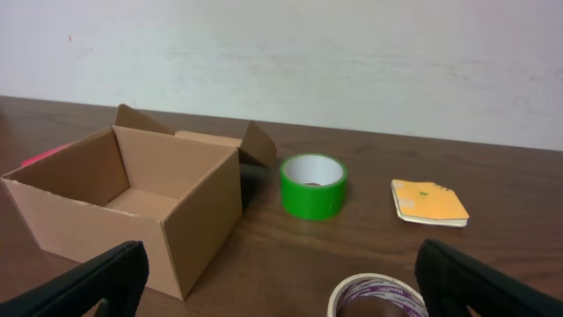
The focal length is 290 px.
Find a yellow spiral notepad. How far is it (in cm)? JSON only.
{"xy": [428, 205], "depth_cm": 36.1}
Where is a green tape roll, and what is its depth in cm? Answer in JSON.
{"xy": [313, 172], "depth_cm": 42.0}
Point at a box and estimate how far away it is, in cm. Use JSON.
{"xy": [139, 183], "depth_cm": 41.2}
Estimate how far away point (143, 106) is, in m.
0.72
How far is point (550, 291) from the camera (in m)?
0.28
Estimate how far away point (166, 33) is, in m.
0.61
